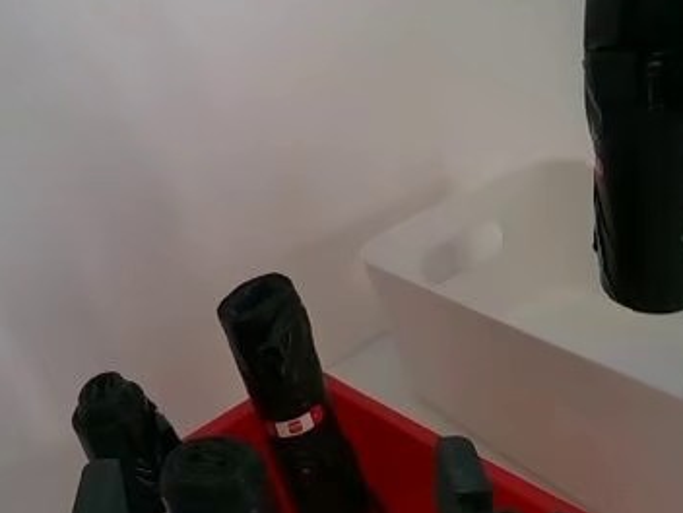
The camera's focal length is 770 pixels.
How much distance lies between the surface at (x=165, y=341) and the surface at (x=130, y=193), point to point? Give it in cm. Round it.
Around 11 cm, point to point.
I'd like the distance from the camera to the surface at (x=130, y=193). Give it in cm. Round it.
The depth is 51 cm.
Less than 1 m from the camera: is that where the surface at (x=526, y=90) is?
Yes
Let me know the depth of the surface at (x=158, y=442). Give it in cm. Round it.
The surface at (x=158, y=442) sits about 36 cm away.
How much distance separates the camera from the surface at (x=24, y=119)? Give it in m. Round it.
Depth: 0.46 m.
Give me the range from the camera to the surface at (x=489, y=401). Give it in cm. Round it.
Estimated at 48 cm.
